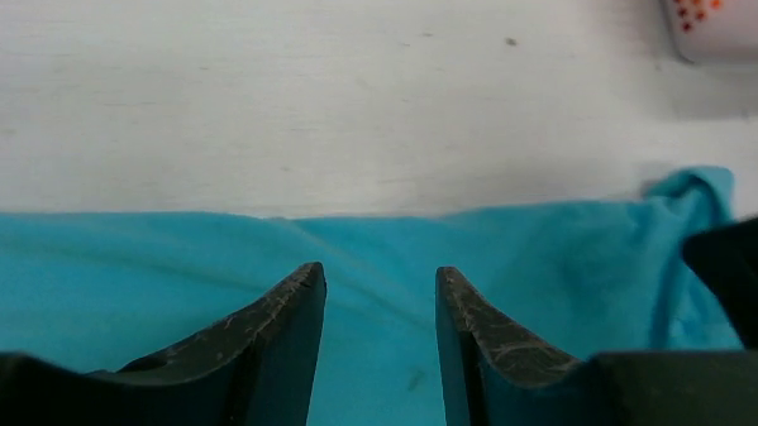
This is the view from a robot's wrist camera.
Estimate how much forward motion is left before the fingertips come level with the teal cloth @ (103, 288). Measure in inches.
1.3 inches.
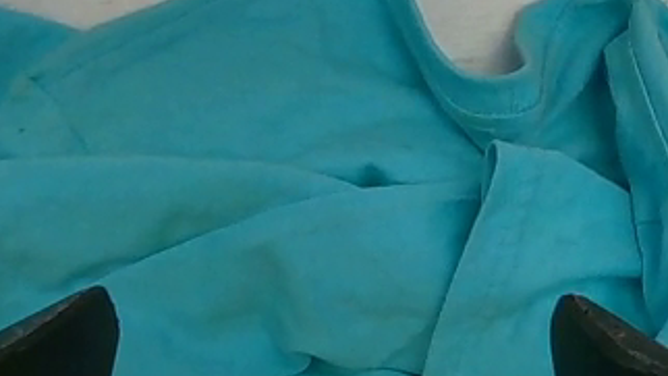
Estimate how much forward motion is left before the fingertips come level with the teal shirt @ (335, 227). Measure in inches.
3.6 inches.
